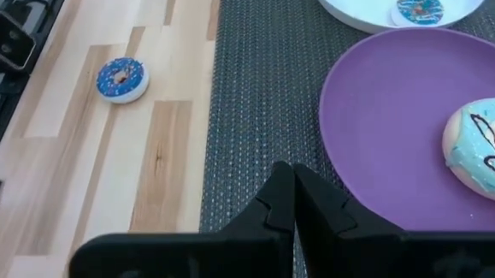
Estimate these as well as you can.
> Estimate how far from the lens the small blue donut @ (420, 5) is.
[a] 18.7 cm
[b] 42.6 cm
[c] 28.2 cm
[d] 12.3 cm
c
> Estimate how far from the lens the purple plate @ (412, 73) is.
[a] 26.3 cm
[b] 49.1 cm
a
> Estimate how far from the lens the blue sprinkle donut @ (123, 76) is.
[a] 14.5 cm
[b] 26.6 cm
b
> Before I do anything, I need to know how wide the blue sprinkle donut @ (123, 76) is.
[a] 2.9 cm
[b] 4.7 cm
b
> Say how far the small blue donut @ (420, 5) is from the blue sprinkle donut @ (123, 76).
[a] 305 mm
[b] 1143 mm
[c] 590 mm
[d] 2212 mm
a
